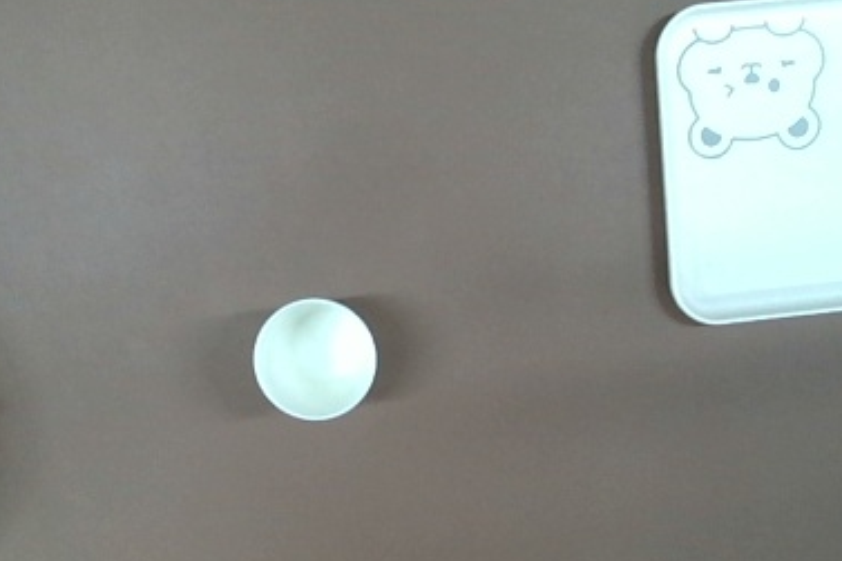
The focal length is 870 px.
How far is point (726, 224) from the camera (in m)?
0.613
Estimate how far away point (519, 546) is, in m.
0.647
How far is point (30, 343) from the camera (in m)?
0.629
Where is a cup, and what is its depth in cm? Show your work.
Pixel: (313, 356)
Endpoints: (314, 298), (314, 419)
Span in pixels = 419 - 298 = 121 px
True span: about 8.4 cm
Distance = focal length * true span / span in pixels = 870 * 8.4 / 121 = 60.4 cm
